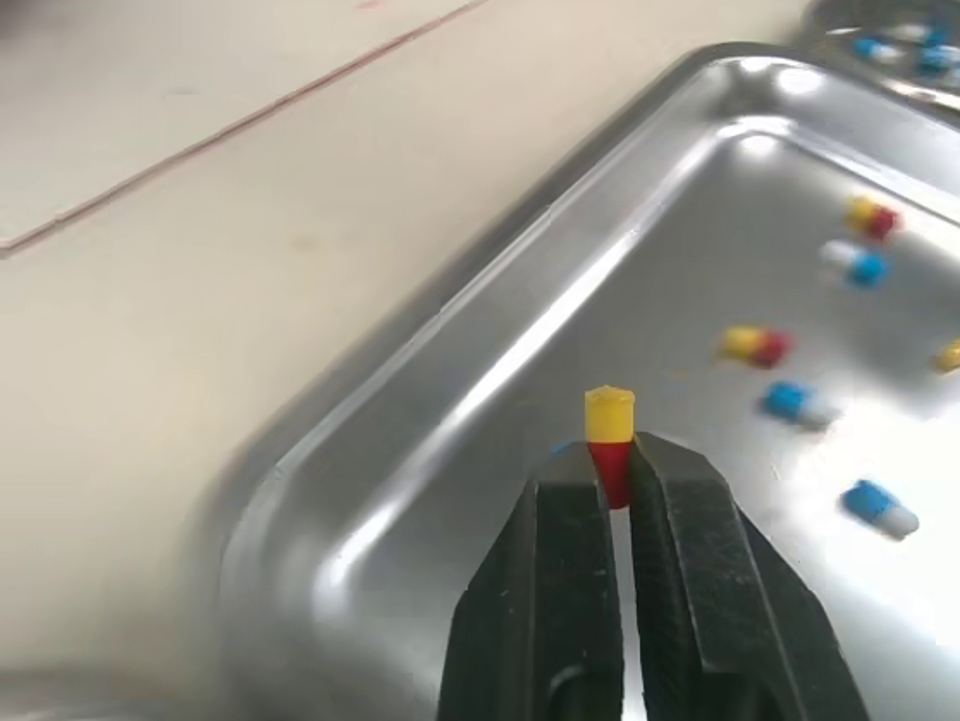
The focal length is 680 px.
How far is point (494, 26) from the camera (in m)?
0.310
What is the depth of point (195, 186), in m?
0.229
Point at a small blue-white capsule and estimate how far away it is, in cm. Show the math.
Position in the image: (869, 501)
Opposite edges: (849, 489), (912, 531)
Apparent size = √((912 − 849)² + (531 − 489)²) = 76 px
Physical size ≈ 2.0 cm
Depth = focal length × physical size ÷ apparent size = 680 × 2.0 ÷ 76 = 17.9 cm
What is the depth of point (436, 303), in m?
0.186
